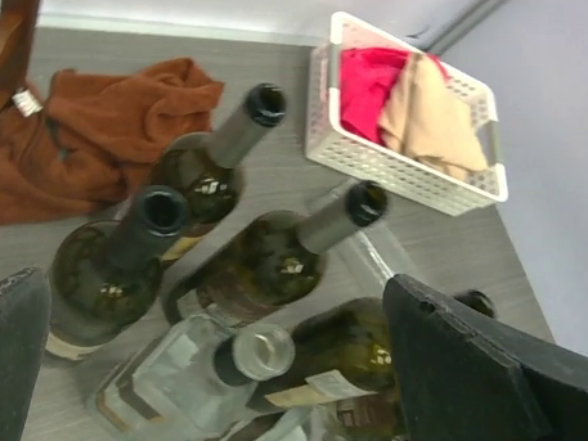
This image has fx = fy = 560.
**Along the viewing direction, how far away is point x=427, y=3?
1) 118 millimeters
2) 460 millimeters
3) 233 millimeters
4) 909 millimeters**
4)

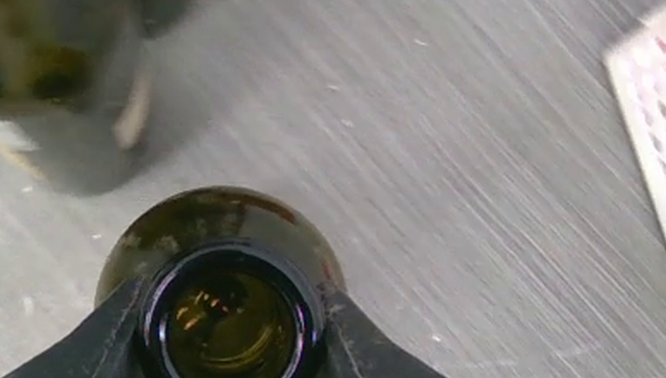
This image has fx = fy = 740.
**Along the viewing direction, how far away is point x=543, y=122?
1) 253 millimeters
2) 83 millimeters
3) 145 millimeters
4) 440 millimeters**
4)

